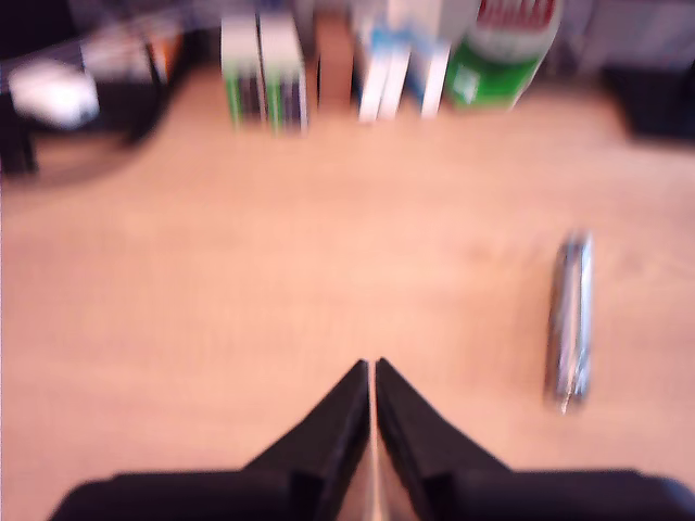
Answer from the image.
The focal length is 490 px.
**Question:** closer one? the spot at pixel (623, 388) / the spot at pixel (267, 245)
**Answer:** the spot at pixel (623, 388)

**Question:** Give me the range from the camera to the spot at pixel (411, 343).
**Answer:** around 24.1 cm

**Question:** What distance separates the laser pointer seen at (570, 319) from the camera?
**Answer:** around 25.0 cm

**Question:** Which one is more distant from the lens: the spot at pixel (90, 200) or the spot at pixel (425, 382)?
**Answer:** the spot at pixel (90, 200)

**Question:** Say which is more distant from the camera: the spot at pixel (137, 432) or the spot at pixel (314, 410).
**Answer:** the spot at pixel (137, 432)

